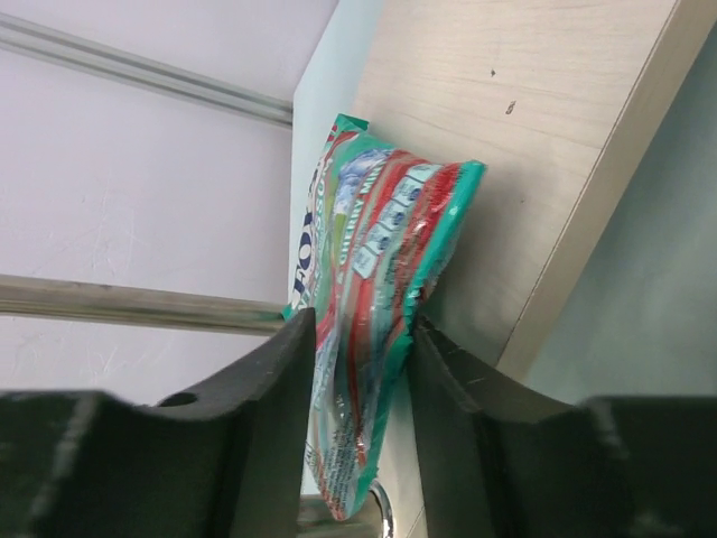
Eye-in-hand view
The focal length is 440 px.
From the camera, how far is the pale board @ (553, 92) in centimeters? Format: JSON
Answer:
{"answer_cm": 13.3}
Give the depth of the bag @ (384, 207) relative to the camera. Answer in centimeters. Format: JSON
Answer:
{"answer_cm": 14.5}
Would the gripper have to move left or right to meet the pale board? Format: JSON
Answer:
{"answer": "right"}
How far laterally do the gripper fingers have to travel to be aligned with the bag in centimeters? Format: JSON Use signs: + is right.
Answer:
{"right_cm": 0.8}
